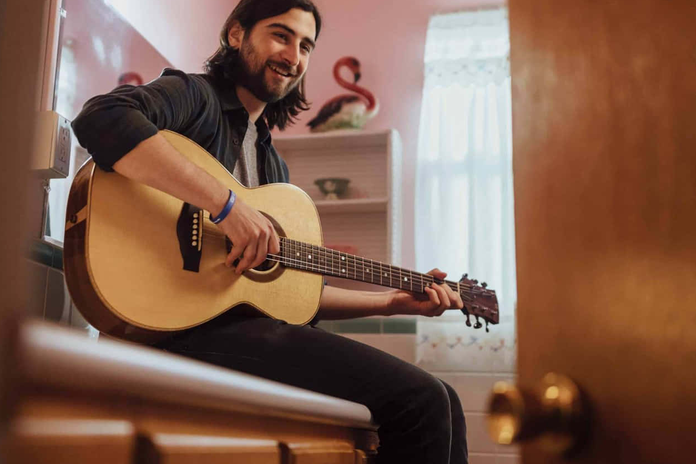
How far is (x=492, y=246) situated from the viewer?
3394mm

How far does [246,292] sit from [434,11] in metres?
2.57

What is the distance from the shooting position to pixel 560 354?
0.65 meters

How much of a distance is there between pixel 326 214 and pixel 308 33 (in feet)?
5.63

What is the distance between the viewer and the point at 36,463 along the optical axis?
56 cm

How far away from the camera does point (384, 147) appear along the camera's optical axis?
3630 millimetres

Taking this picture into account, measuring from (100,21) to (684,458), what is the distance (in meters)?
2.32

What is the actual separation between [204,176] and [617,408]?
3.28 ft

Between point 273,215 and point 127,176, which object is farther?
point 273,215

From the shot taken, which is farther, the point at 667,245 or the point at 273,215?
the point at 273,215

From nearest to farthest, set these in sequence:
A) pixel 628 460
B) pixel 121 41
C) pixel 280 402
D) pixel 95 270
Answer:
pixel 628 460 < pixel 280 402 < pixel 95 270 < pixel 121 41

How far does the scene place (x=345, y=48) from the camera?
3845 millimetres

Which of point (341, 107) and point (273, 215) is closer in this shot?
point (273, 215)

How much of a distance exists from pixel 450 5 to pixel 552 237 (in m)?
3.30

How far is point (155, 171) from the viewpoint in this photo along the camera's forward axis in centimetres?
141

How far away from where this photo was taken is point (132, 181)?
1.45 m

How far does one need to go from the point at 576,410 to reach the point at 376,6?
347 centimetres

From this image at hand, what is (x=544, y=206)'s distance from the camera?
68 cm

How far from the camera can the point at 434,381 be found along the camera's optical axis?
62.6 inches

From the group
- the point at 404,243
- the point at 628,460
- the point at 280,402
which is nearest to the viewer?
the point at 628,460

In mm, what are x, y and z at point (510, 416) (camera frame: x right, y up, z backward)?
(120, -137, -627)

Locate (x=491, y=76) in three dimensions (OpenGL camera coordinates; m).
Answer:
(0.62, 0.68, -3.58)

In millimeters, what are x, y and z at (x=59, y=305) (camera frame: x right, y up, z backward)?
(-640, -164, -1785)
